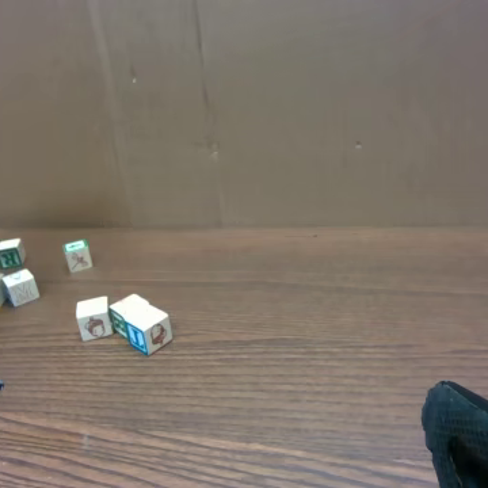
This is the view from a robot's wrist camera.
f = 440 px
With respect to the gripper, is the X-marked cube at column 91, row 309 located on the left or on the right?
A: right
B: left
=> B
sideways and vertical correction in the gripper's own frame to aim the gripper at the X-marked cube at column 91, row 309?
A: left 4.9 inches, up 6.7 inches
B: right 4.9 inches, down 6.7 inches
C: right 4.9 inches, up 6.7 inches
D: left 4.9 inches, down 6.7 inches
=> D
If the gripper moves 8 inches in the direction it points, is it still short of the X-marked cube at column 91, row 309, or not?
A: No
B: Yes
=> B
